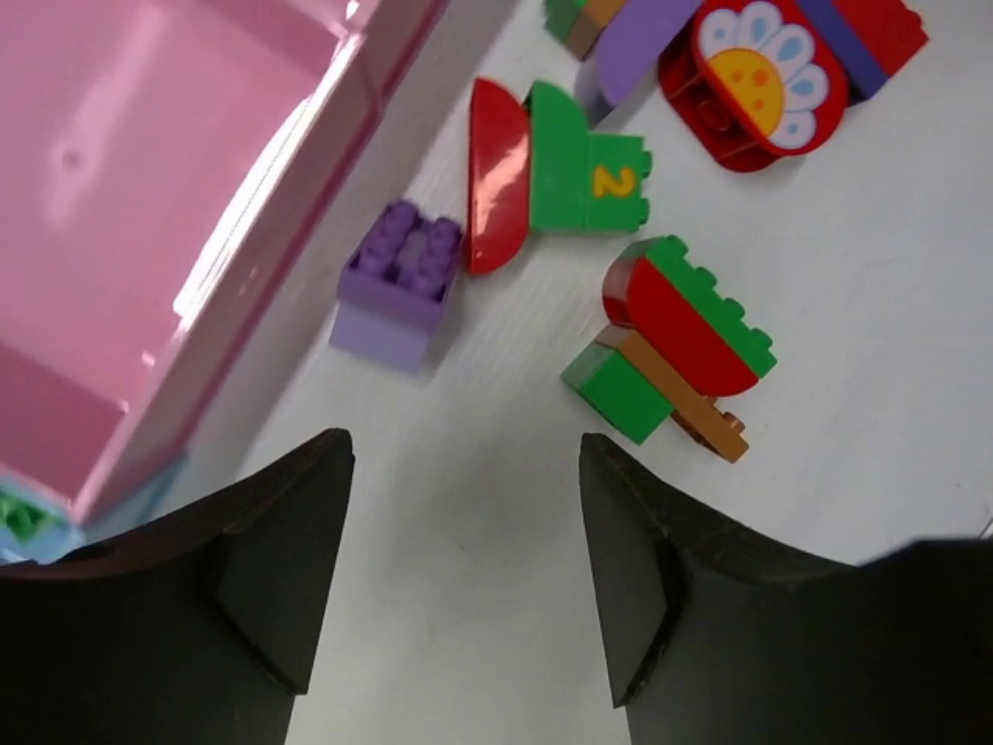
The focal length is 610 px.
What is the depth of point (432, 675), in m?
0.261
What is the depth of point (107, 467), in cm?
16.0
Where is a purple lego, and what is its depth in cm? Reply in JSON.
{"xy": [394, 286], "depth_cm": 19.0}
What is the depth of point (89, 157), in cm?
21.4
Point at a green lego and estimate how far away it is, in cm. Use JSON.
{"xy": [601, 376], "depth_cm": 21.6}
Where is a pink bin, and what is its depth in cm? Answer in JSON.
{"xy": [180, 135], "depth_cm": 21.6}
